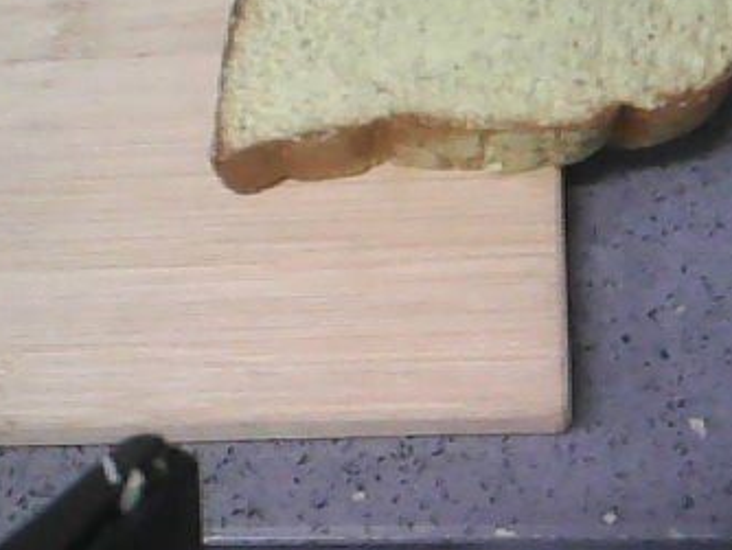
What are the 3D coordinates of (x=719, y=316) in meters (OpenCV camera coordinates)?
(0.089, 0.011, 0.268)

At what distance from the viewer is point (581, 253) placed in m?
0.28

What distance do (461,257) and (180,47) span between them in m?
0.11

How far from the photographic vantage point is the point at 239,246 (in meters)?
0.28

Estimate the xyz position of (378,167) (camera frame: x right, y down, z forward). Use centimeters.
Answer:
(0.3, -2.9, 28.9)

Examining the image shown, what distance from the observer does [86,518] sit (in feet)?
0.32

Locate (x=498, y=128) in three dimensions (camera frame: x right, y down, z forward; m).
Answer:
(0.033, -0.037, 0.266)

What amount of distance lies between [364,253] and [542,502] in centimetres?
7.6

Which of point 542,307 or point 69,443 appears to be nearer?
point 542,307

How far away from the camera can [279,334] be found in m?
0.27

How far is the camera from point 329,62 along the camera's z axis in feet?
0.93

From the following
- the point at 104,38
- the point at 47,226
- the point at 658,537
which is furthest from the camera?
the point at 104,38

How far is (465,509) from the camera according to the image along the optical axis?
0.26 meters

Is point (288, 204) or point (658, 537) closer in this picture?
point (658, 537)

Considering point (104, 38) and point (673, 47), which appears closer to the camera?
point (673, 47)

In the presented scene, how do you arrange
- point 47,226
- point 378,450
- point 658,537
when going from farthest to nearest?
point 47,226
point 378,450
point 658,537

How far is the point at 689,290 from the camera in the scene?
27.3 cm

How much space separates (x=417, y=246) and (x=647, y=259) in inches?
2.40

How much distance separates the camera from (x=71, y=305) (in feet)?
0.94

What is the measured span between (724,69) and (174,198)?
14.8cm

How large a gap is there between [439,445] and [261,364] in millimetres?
48

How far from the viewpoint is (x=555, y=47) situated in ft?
0.90

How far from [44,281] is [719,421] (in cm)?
17.5
